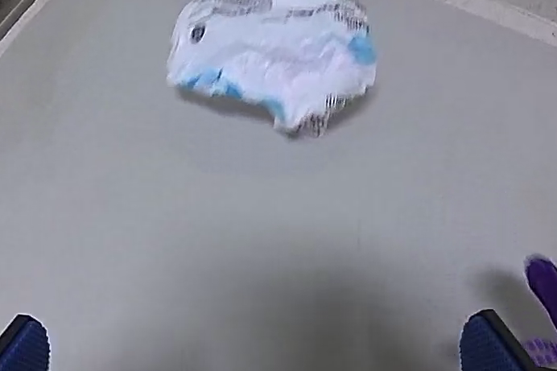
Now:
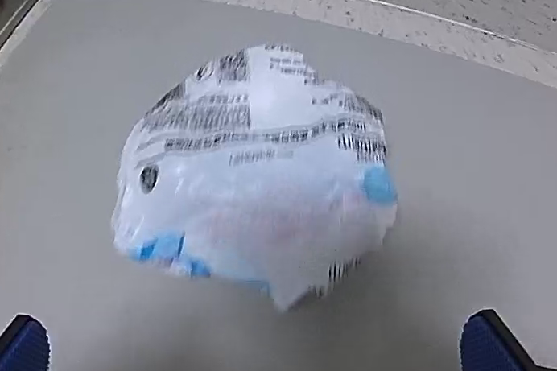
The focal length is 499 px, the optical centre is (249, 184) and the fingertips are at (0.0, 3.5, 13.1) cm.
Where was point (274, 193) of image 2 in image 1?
[288, 44]
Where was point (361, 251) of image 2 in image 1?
[349, 90]
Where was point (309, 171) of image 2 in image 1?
[313, 32]
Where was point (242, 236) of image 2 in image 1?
[264, 71]
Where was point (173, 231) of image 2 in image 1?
[213, 68]
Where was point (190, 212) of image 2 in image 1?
[227, 55]
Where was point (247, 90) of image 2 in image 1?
out of view
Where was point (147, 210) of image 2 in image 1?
[195, 54]
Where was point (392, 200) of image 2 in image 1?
[372, 60]
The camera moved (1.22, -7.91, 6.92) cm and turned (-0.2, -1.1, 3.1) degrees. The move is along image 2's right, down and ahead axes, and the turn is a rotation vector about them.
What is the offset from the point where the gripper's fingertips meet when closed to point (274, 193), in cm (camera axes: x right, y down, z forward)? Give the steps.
Match in image 1: (288, 44)
Lens distortion: small
Corrected for the turn = (288, 44) rotated by (0.2, 1.1, -3.1) degrees = (290, 40)
Shift in y = 40 − 193 = -153 px
Pixels from centre = 40 − 184 = -144 px
Depth = (focal length × move down − pixels from centre × move ahead) / shift = (499 × (-7.91) − (-144) × 6.92) / (-153) = (-3947.09 − (-996.48)) / (-153) = -2950.61 / (-153) = 19.3 cm
Right of the camera = (x − centre x) × depth / focal length = (274 − 249) × 19.3 / 499 = 1.0 cm
Down from the camera = (y − centre y) × depth / focal length = (193 − 184) × 19.3 / 499 = 0.3 cm
Offset = (right, down, depth) − fingertips = (1.0, 0.3, 19.3) − (0.0, 3.5, 13.1) = (1.0, -3.2, 6.2) cm
Would closing now pinch that exact spot? no
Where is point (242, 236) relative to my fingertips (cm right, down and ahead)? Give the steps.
Match in image 1: (264, 71)
Lens distortion: small
Corrected for the turn = (264, 71) rotated by (0.2, 1.1, -3.1) degrees = (267, 68)
Shift in y = 68 − 236 = -168 px
Pixels from centre = 68 − 184 = -116 px
Depth = (focal length × move down − pixels from centre × move ahead) / shift = (499 × (-7.91) − (-116) × 6.92) / (-168) = (-3947.09 − (-802.72)) / (-168) = -3144.37 / (-168) = 18.7 cm
Right of the camera = (x − centre x) × depth / focal length = (242 − 249) × 18.7 / 499 = -0.3 cm
Down from the camera = (y − centre y) × depth / focal length = (236 − 184) × 18.7 / 499 = 1.9 cm
Offset = (right, down, depth) − fingertips = (-0.3, 1.9, 18.7) − (0.0, 3.5, 13.1) = (-0.3, -1.6, 5.6) cm
Would closing now pinch that exact spot? no
